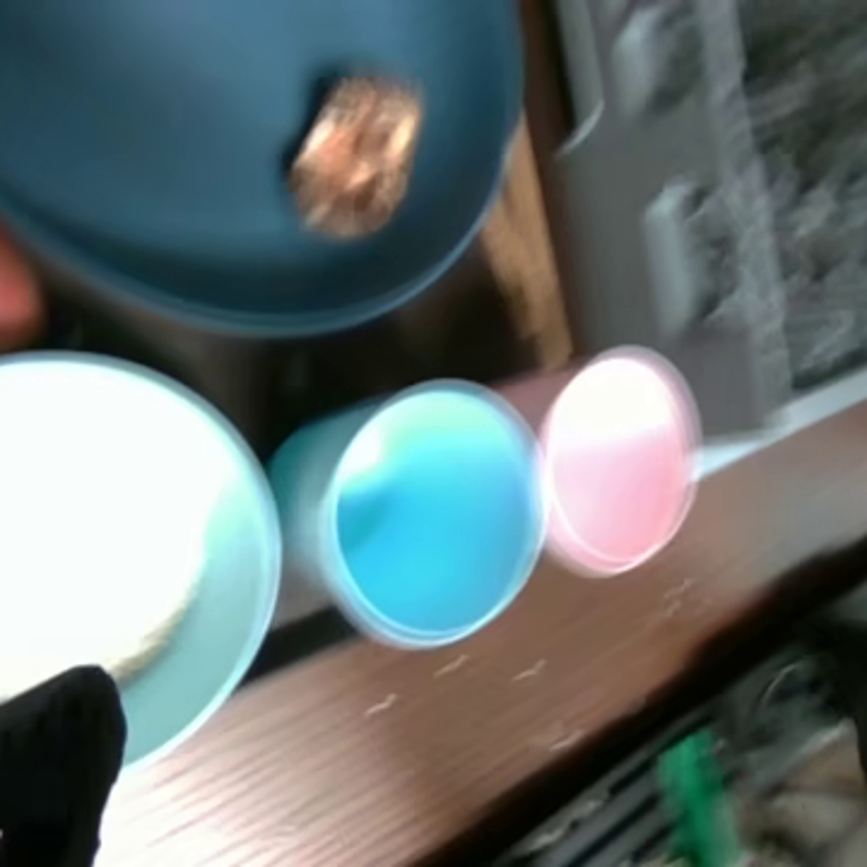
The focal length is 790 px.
How much is the width of the brown food scrap at <350, 179>? Measure in meters.
Answer:
roughly 0.038 meters
How much does the brown food scrap at <350, 179> measure along its longest side? Measure in meters.
Answer:
roughly 0.059 meters
